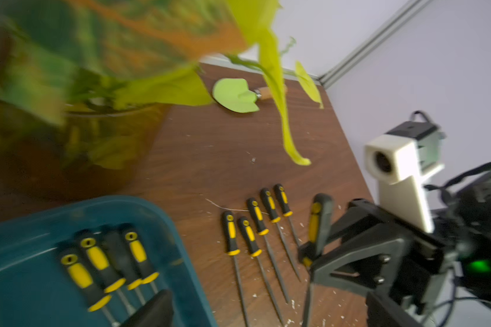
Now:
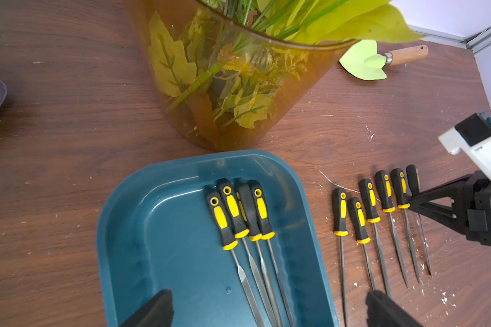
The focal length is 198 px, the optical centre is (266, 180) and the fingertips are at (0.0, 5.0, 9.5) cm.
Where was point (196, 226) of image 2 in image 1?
[49, 292]
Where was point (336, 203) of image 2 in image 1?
[225, 225]
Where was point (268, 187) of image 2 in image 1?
[145, 228]
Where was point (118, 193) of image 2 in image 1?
out of view
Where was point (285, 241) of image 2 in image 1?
[171, 278]
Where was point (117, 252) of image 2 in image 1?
out of view
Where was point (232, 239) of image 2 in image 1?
[100, 295]
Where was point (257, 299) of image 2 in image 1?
out of view
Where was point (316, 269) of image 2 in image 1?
[199, 306]
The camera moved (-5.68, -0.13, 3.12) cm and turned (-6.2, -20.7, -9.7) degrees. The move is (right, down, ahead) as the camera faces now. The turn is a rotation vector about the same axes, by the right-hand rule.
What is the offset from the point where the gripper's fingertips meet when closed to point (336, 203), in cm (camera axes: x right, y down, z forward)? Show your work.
Match in image 1: (225, 225)
Lens distortion: small
Without the rotation = (225, 225) rotated by (6.2, 20.7, 9.7) degrees = (292, 201)
Parallax in x = 292 - 336 = -44 px
Pixels from centre = 292 - 266 = 26 px
Depth = (focal length * move right - pixels from centre * move ahead) / parallax = (198 * (-5.68) - 26 * 3.12) / (-44) = (-1124.64 - 81.12) / (-44) = -1205.76 / (-44) = 27.4 cm
Right of the camera: about 9.6 cm
Down from the camera: about 2.9 cm
Offset = (right, down, depth) - fingertips = (9.6, 2.9, 27.4) - (0.0, 5.0, 9.5) = (9.6, -2.1, 17.9) cm
Would the fingertips close on that exact spot? no
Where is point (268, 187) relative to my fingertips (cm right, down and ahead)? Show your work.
Match in image 1: (145, 228)
Lens distortion: small
Without the rotation = (145, 228) rotated by (6.2, 20.7, 9.7) degrees = (226, 188)
Parallax in x = 226 - 268 = -42 px
Pixels from centre = 226 - 266 = -40 px
Depth = (focal length * move right - pixels from centre * move ahead) / parallax = (198 * (-5.68) - (-40) * 3.12) / (-42) = (-1124.64 - (-124.8)) / (-42) = -999.84 / (-42) = 23.8 cm
Right of the camera = (x - centre x) * depth / focal length = (268 - 266) * 23.8 / 198 = 0.2 cm
Down from the camera = (y - centre y) * depth / focal length = (187 - 180) * 23.8 / 198 = 0.8 cm
Offset = (right, down, depth) - fingertips = (0.2, 0.8, 23.8) - (0.0, 5.0, 9.5) = (0.2, -4.2, 14.3) cm
Would the fingertips close on that exact spot? no
